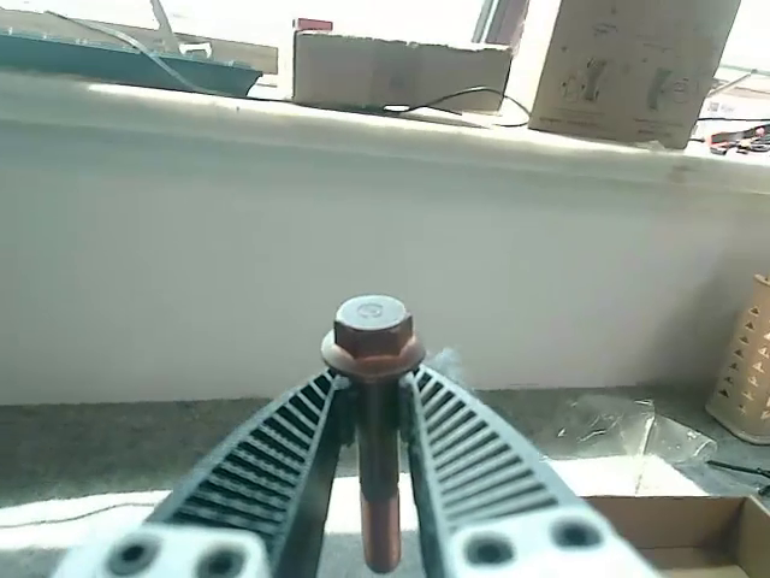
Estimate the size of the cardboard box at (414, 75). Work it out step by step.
Physical span ≈ 18.8 cm
Endpoints: (293, 66), (506, 83)
Span in pixels = √((506 − 293)² + (83 − 66)²) = 214 px
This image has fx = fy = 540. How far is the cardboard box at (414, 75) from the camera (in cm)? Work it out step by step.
Distance = focal length × physical span ÷ span in pixels = 540 × 18.8 ÷ 214 = 47.4 cm
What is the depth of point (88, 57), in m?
0.394
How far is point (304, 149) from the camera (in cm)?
45.5
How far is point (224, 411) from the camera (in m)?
0.495
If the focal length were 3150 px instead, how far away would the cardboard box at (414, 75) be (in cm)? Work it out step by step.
Distance = focal length × physical span ÷ span in pixels = 3150 × 18.8 ÷ 214 = 276.7 cm
